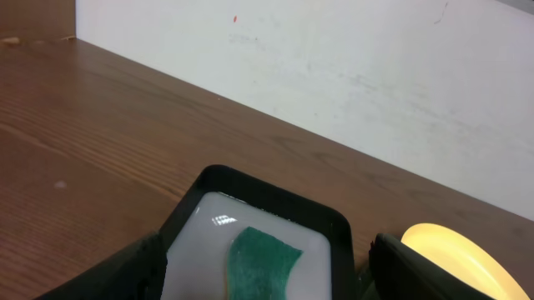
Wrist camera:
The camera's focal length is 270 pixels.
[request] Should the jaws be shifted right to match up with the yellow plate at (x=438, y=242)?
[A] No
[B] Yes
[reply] [B]
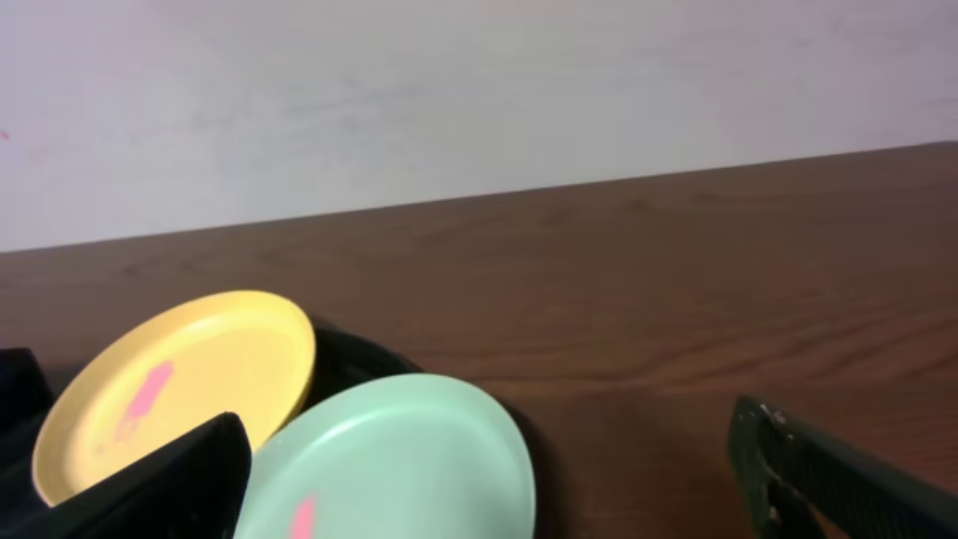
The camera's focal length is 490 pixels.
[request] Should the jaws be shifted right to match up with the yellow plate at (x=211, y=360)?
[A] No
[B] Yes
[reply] [A]
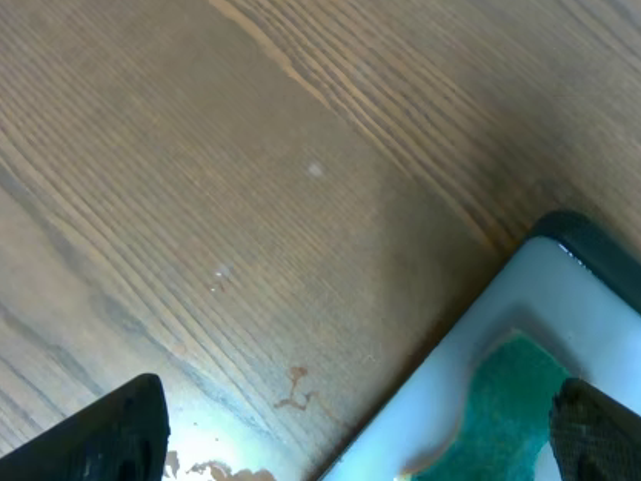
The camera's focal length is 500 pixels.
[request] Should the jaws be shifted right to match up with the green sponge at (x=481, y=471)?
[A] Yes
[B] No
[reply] [A]
